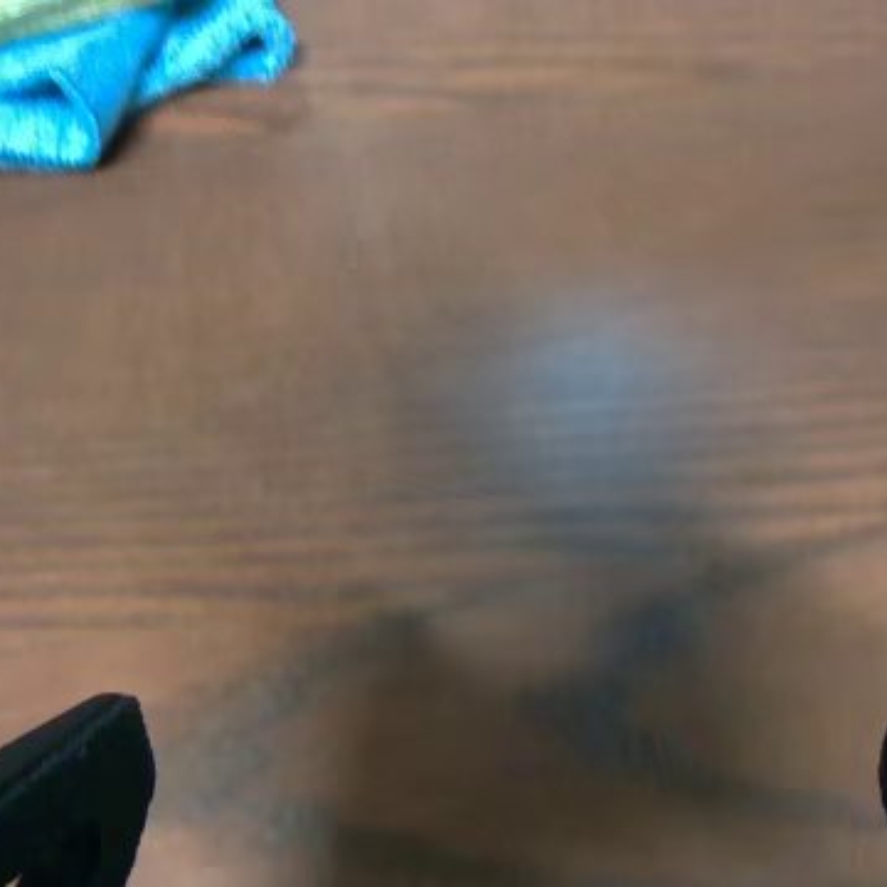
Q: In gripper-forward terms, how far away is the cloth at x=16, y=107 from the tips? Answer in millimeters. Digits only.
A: 208
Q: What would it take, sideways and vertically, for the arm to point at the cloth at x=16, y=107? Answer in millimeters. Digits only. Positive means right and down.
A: (-158, -57)
